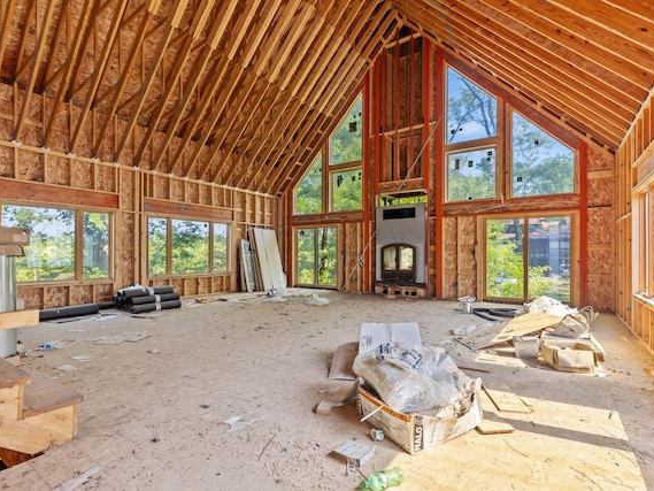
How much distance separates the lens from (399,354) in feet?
8.83

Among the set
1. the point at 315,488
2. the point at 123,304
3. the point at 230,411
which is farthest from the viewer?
the point at 123,304

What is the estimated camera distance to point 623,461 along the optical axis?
6.64 feet

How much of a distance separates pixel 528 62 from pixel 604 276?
4.68 metres

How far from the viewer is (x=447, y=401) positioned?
90.5 inches

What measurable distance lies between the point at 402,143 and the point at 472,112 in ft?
6.35

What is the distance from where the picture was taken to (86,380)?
3.39 meters

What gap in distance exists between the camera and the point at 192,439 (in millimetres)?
2276

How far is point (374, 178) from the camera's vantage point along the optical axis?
407 inches

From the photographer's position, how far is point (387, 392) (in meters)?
2.30

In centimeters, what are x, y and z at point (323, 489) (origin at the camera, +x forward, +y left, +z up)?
(179, 2, -123)

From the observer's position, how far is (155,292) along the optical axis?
775cm

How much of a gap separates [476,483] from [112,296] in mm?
8251

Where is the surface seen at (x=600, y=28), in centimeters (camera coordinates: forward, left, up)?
(344, -266, 211)

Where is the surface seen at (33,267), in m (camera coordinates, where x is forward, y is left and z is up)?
(6.95, 5.71, -0.43)

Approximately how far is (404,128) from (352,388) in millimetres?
8423

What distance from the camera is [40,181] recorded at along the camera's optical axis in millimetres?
7009

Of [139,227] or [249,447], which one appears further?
[139,227]

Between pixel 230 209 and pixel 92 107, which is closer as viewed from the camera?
pixel 92 107

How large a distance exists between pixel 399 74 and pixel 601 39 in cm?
711

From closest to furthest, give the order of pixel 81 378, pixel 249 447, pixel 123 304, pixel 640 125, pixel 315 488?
pixel 315 488
pixel 249 447
pixel 81 378
pixel 640 125
pixel 123 304

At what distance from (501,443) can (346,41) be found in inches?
363

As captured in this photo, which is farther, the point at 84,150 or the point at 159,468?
the point at 84,150
